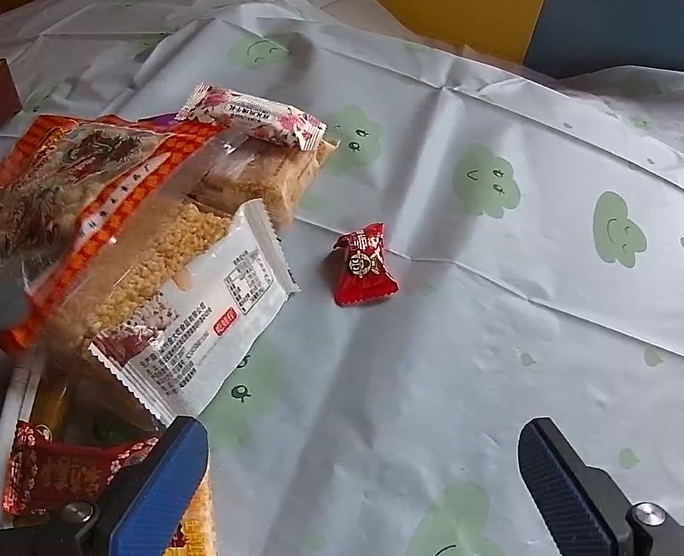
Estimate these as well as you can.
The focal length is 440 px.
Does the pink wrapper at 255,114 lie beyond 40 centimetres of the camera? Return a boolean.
False
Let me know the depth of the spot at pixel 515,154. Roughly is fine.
28 centimetres.
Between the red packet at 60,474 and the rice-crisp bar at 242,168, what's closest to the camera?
The red packet.
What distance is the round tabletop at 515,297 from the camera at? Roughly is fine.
21 centimetres.
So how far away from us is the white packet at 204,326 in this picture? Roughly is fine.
16 centimetres.
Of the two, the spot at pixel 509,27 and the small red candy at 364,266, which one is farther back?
The spot at pixel 509,27.
